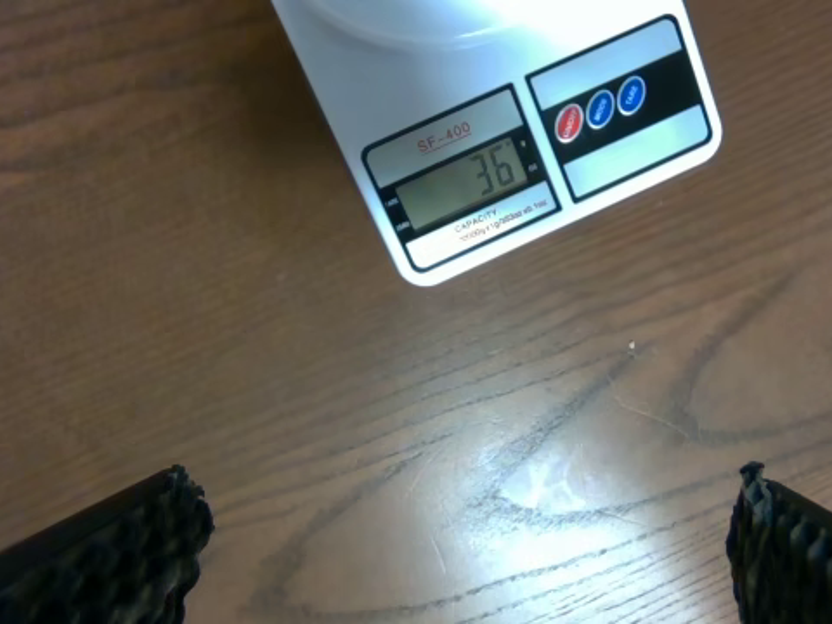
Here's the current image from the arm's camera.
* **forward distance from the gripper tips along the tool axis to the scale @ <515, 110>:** 17 cm
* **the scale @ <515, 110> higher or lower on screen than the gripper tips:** higher
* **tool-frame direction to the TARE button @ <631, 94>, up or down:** up
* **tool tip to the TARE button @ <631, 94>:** 20 cm
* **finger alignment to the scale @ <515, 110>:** 2 cm right, 5 cm up
